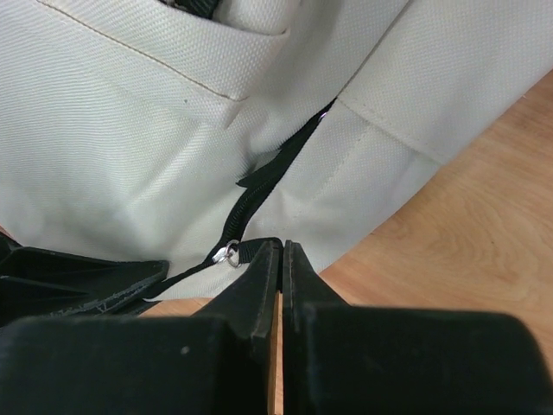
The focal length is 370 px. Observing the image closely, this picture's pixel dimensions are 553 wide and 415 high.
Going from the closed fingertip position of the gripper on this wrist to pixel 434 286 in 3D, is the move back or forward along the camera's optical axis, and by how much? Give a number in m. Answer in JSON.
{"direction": "forward", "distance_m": 0.028}

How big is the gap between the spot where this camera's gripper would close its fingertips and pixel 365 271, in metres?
0.065

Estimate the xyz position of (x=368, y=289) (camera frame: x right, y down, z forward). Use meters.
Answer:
(0.048, 0.042, 0.191)

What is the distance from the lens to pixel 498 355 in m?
0.031

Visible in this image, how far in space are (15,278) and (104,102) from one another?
0.100m

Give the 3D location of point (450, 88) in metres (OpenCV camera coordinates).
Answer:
(0.055, -0.037, 0.115)

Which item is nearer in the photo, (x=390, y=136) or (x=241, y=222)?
(x=390, y=136)

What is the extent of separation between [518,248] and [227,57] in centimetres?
14.4

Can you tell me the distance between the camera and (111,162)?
17.2cm

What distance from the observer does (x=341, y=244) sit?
166 millimetres

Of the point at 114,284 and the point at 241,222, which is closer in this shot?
the point at 241,222

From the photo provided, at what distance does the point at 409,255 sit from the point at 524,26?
0.346 feet

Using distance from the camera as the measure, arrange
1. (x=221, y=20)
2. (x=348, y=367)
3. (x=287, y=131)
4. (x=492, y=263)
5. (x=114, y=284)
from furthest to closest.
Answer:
1. (x=114, y=284)
2. (x=492, y=263)
3. (x=287, y=131)
4. (x=221, y=20)
5. (x=348, y=367)

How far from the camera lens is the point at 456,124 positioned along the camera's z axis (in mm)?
124

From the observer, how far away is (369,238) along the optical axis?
18.1cm

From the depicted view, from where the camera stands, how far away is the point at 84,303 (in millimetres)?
178

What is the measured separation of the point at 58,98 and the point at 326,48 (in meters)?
0.119

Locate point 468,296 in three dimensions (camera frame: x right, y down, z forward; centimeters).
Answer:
(9.1, 4.2, 17.3)

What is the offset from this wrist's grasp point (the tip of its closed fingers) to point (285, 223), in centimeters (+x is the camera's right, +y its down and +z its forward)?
(0.8, -1.0, 1.1)

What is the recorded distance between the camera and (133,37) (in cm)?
9.9

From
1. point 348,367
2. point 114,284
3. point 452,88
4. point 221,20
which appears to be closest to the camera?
point 348,367

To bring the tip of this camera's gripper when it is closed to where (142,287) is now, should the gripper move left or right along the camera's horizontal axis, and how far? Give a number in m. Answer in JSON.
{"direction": "left", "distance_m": 0.064}

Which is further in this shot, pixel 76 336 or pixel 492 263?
pixel 492 263

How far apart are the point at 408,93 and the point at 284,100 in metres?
0.042

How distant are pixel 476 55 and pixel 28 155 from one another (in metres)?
0.205

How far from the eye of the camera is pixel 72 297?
18.3 centimetres

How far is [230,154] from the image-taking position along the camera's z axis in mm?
150
